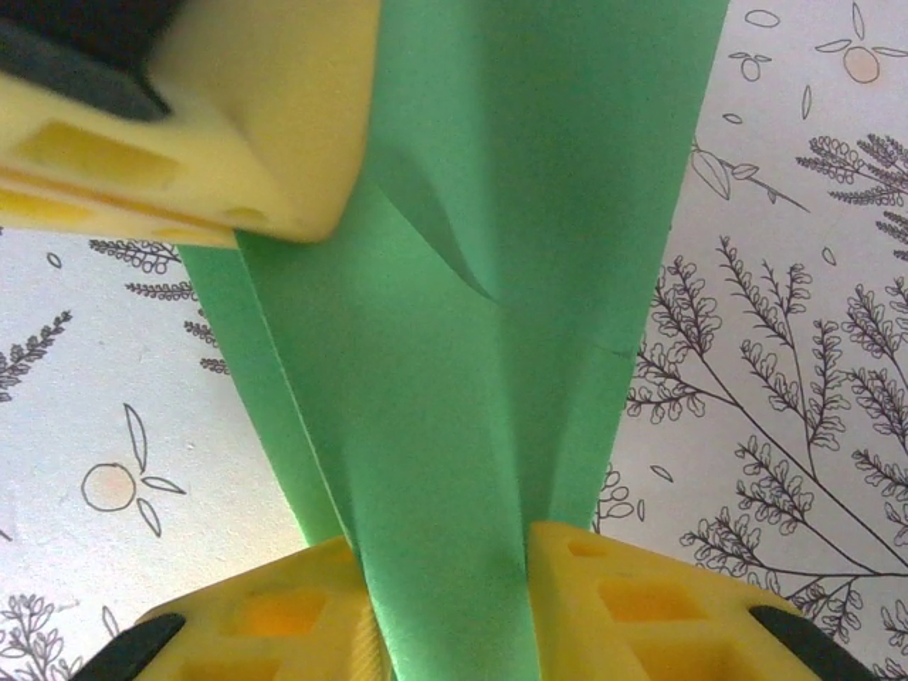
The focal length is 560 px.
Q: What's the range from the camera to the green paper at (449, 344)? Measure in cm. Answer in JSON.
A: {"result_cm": 7.9}
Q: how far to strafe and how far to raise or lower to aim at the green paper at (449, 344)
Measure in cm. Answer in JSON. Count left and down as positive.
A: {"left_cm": 0.2, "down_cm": -3.8}
